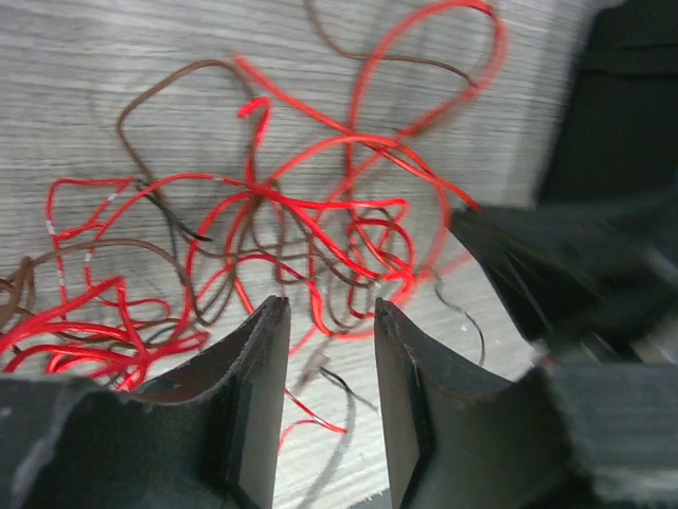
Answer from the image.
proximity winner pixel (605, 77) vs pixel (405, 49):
Pixel (405, 49).
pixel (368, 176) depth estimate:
202 millimeters.
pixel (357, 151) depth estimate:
194 millimeters.
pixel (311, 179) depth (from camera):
187 millimeters.
